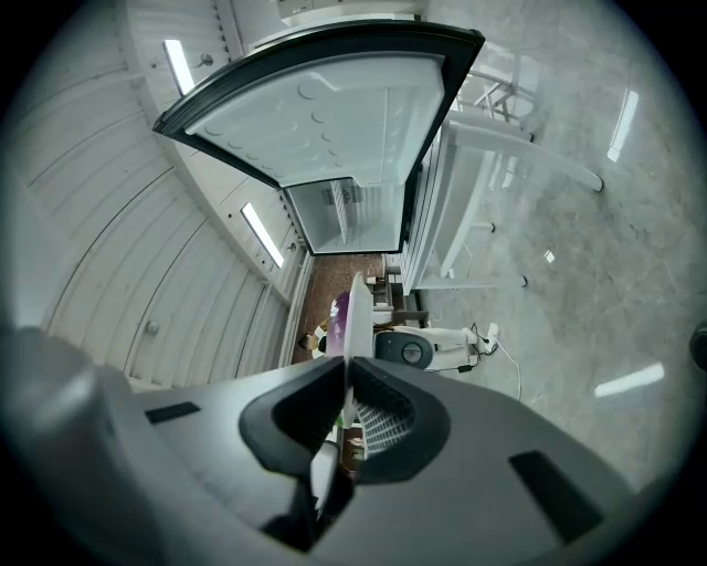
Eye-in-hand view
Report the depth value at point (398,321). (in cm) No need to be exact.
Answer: 300 cm
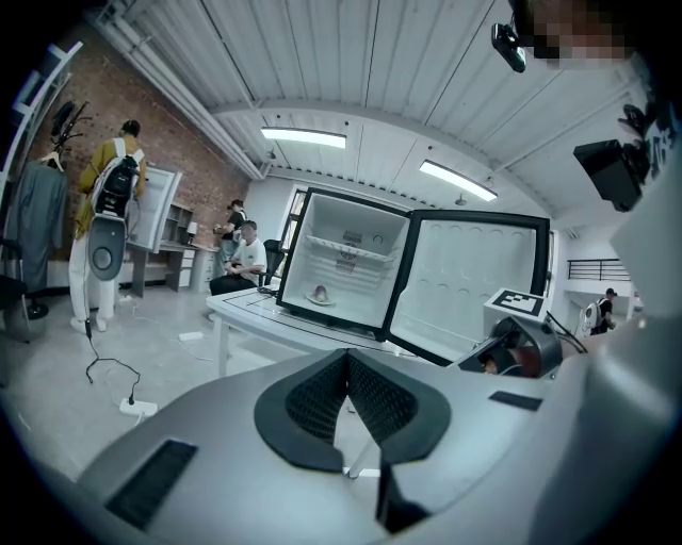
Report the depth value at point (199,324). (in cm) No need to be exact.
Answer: 140 cm
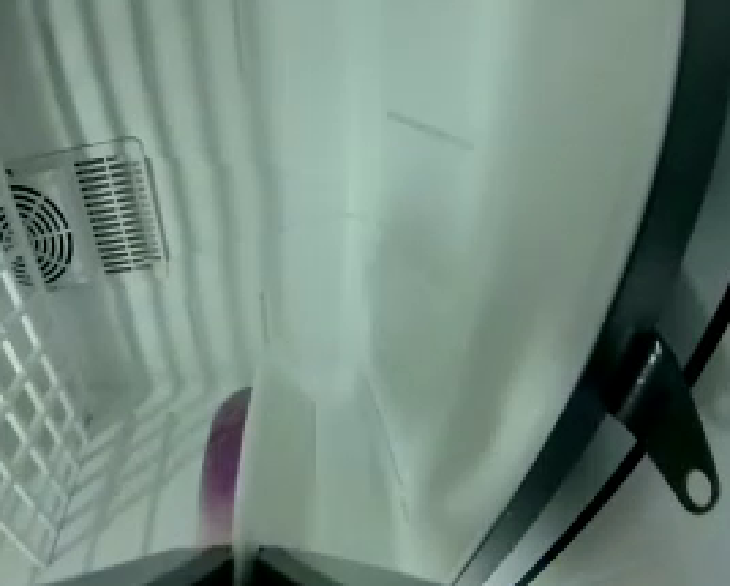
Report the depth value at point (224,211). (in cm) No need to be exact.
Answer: 28 cm
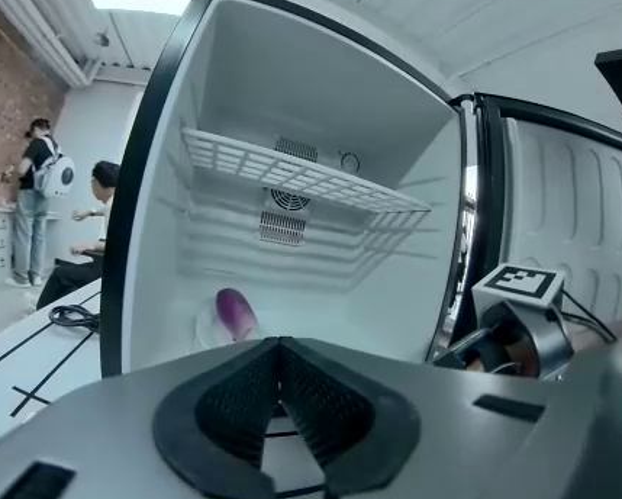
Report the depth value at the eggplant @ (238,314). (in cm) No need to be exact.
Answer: 29 cm
